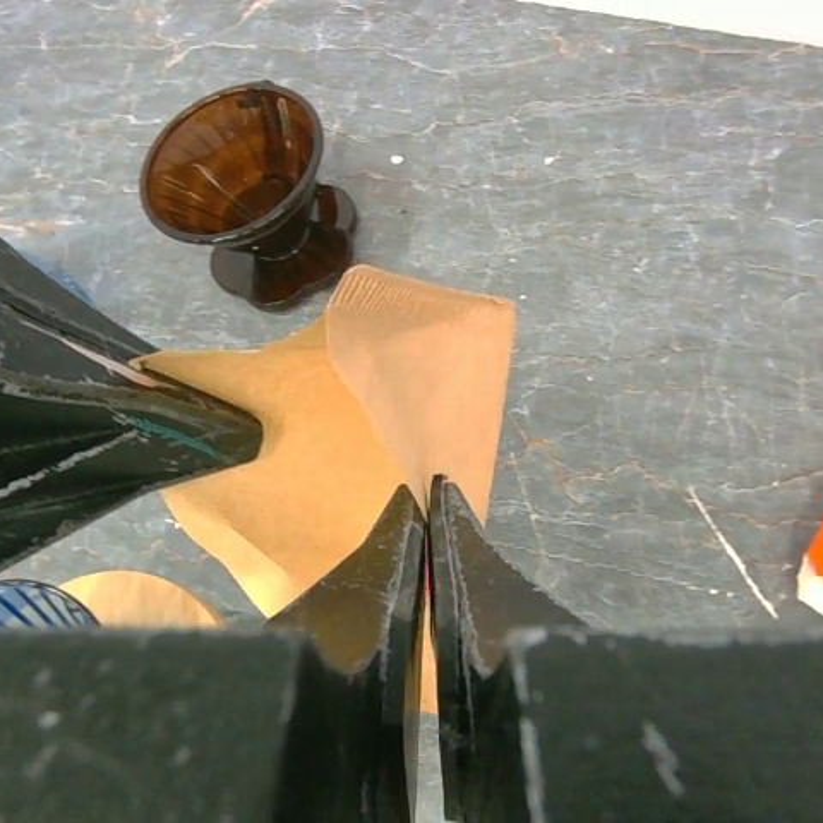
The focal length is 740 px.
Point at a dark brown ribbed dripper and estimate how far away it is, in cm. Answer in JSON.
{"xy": [234, 196], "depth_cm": 45.1}
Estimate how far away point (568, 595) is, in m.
0.351
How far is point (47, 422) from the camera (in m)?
0.137
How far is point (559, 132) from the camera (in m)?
0.457
